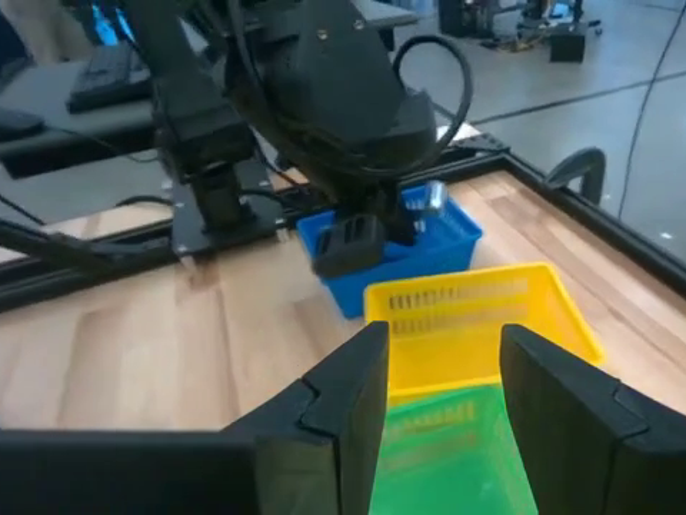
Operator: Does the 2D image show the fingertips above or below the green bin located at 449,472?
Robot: above
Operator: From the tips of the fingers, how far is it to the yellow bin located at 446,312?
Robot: 28.3cm
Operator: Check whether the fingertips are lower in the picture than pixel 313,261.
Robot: yes
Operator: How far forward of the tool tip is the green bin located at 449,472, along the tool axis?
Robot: 13.8cm
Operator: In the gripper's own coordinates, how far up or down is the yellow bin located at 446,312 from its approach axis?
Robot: 12.3cm down
